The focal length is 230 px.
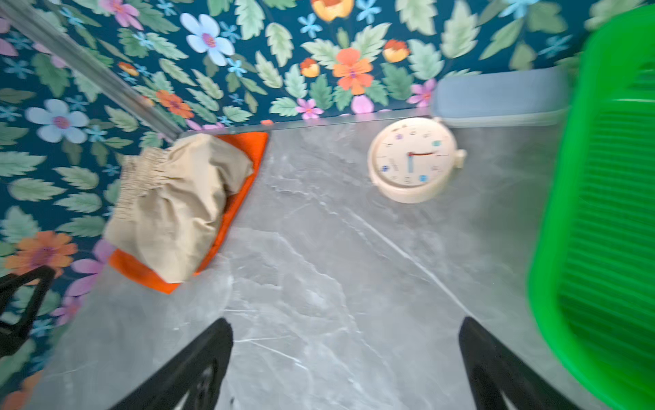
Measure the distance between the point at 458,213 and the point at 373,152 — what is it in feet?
0.487

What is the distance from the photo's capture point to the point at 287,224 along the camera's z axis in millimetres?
400

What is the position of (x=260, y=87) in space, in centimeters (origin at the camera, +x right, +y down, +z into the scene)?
(-17.5, -22.0, 48.7)

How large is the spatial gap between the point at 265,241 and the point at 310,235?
0.287 feet

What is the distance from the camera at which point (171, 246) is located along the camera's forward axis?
380 millimetres

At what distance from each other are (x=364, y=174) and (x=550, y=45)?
302 mm

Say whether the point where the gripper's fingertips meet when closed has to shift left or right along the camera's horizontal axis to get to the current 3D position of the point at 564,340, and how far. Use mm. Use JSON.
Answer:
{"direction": "right", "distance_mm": 157}

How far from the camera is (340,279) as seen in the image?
32.8 cm

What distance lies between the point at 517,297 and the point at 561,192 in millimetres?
122

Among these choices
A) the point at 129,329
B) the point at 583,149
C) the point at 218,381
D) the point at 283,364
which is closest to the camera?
the point at 218,381

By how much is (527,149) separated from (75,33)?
2.840 ft

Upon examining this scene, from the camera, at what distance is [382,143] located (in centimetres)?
37.1

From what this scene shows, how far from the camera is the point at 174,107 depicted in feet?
1.993

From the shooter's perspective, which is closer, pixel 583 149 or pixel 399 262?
pixel 583 149

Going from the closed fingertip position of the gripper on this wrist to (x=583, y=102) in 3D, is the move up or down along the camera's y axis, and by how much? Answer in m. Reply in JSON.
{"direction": "up", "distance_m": 0.139}

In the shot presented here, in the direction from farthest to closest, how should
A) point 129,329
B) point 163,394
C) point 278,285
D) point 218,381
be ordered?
1. point 129,329
2. point 278,285
3. point 218,381
4. point 163,394

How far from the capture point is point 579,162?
0.206 meters

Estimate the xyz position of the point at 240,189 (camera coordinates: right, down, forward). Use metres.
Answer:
(-0.206, -0.016, 0.460)

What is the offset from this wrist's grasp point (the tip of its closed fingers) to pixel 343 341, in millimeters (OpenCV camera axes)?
(2, 122, 197)

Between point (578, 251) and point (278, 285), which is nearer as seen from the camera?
point (578, 251)

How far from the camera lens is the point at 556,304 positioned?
6.79 inches

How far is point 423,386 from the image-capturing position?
248 mm

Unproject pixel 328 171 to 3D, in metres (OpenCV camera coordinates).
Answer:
(-0.027, -0.046, 0.422)

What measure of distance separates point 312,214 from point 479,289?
0.836ft

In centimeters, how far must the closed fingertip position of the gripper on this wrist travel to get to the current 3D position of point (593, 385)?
18.3

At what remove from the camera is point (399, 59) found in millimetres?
374
